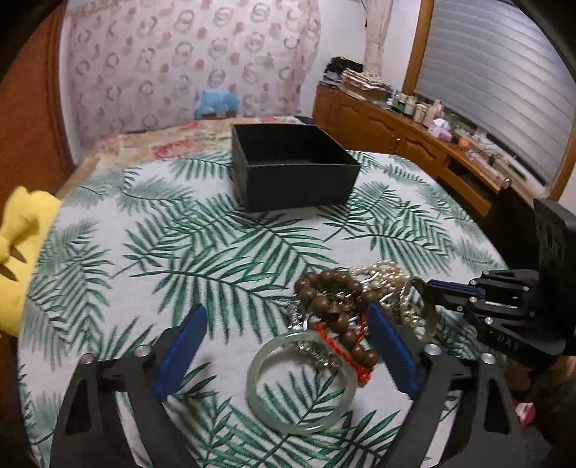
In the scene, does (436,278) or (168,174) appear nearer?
(436,278)

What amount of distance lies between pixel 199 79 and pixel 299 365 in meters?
2.130

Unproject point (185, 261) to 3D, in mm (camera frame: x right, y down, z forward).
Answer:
(-90, 14, 180)

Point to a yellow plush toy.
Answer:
(22, 252)

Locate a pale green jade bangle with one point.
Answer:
[301,382]

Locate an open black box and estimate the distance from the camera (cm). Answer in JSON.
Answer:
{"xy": [292, 169], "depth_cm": 20.3}

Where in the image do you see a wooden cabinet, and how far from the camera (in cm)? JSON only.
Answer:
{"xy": [414, 133], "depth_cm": 110.0}

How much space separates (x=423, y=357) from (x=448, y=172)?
1324mm

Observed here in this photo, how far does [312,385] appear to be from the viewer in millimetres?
129

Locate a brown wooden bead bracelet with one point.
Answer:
[333,299]

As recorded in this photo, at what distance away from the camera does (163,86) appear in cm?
130.0

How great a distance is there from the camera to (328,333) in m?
0.137

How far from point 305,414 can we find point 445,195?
44.8 centimetres

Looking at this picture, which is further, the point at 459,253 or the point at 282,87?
the point at 282,87

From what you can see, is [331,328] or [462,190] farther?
[462,190]

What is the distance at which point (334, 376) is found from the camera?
13.4 cm

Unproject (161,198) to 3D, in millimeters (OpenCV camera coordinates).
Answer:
(-151, -56, 231)

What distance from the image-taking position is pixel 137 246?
0.180 meters

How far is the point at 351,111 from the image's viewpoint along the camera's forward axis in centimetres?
154.6

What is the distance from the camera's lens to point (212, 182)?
26.2cm

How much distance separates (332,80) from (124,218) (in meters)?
2.230

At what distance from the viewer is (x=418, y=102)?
1.302m
